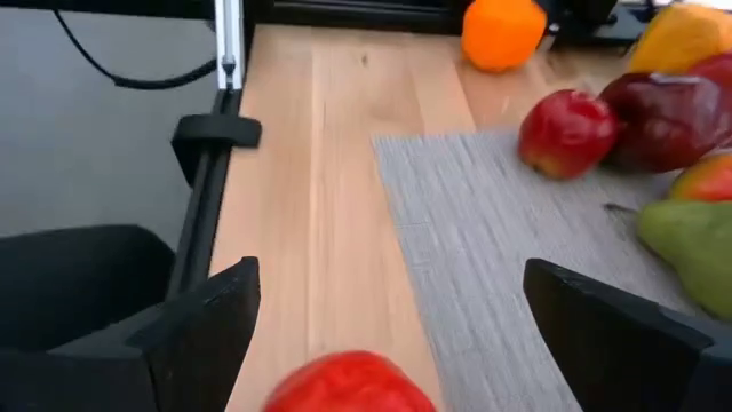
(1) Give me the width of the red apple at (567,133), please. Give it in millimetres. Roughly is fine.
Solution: 60 mm.
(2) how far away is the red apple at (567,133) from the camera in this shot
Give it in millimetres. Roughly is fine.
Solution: 258 mm.
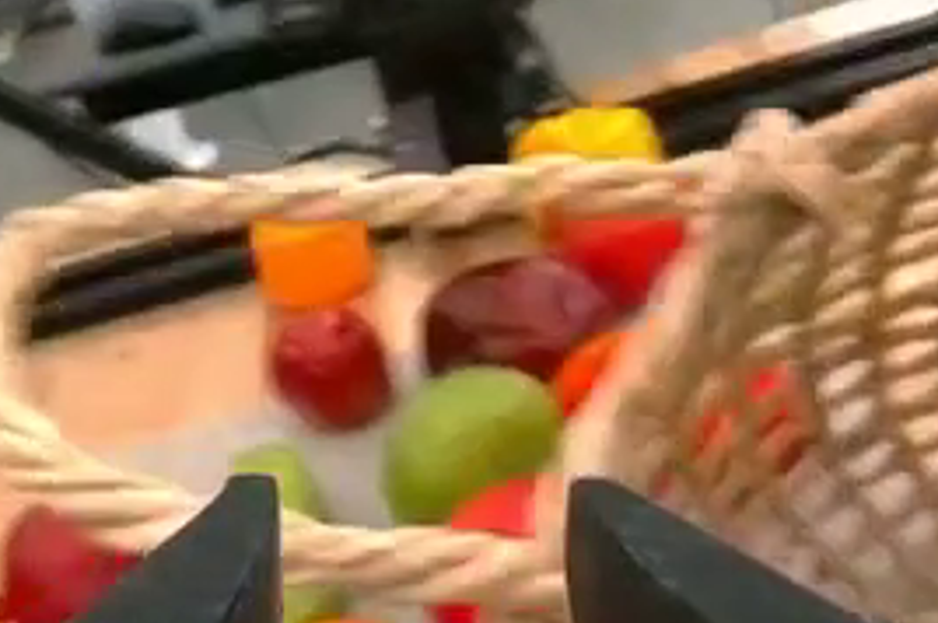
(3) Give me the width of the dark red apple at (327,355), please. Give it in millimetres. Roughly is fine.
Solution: 58 mm.
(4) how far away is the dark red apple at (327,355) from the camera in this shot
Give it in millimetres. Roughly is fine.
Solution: 567 mm.
